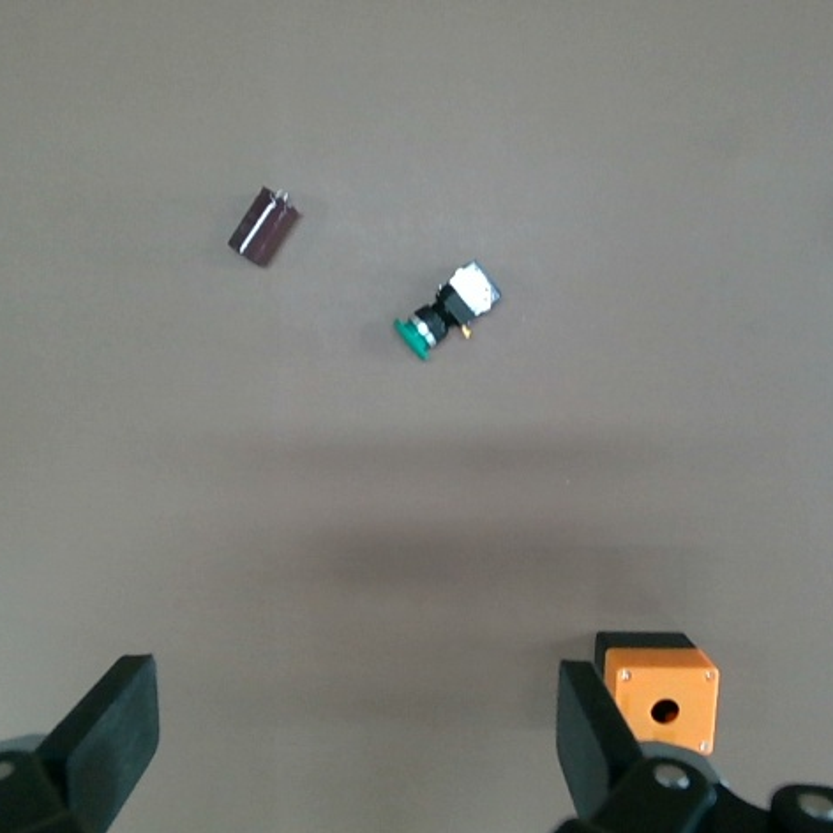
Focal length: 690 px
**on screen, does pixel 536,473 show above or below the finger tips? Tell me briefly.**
In the picture, pixel 536,473 is above the finger tips.

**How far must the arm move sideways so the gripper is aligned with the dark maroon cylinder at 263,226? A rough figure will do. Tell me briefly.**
It's 9 centimetres left.

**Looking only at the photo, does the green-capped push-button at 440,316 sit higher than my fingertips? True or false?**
True.

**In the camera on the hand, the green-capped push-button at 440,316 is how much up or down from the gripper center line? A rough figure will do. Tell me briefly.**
Just 10 centimetres up.

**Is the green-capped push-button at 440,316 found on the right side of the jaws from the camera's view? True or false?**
True

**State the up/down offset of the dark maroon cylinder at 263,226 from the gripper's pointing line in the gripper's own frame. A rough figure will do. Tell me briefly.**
Offset is 17 centimetres up.

